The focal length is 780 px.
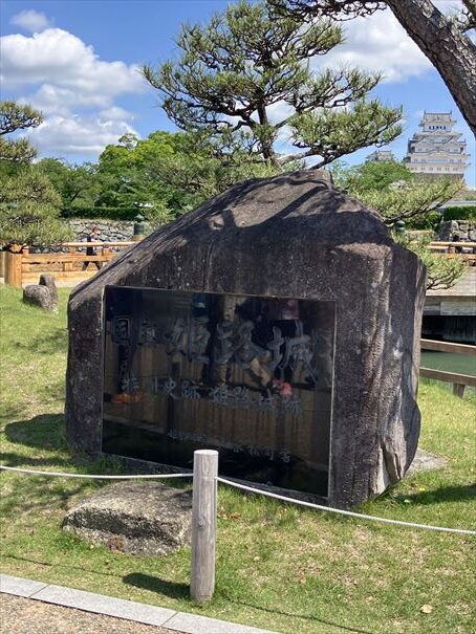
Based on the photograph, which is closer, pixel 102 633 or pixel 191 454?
pixel 102 633

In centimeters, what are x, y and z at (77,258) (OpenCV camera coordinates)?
(-443, -161, 2147)

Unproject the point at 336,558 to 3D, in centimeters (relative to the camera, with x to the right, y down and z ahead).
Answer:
(73, 180, 584)

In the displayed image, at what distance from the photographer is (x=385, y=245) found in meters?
6.59

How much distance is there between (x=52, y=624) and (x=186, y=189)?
901 centimetres

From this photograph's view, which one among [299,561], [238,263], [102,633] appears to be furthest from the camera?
[238,263]

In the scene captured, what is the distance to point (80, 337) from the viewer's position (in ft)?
26.1

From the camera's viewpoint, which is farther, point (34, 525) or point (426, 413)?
point (426, 413)

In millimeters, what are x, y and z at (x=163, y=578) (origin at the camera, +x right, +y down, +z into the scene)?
(-531, 1857, 5531)

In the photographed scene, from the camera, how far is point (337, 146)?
11.6 meters

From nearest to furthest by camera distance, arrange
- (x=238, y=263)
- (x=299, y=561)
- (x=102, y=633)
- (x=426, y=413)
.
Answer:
(x=102, y=633) < (x=299, y=561) < (x=238, y=263) < (x=426, y=413)

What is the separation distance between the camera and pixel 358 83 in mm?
12258

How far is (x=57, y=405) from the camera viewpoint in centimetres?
1017

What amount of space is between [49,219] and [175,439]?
8.41 metres

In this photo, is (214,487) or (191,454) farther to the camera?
(191,454)

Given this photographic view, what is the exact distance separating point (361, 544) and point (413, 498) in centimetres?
112

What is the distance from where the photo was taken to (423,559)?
5.78 metres

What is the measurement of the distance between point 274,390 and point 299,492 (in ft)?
2.97

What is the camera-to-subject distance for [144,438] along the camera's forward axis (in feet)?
25.3

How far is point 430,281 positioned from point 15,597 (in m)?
8.23

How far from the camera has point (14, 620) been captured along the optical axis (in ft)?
15.4

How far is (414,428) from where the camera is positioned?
721 centimetres

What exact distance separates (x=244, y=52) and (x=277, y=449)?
7.86 meters
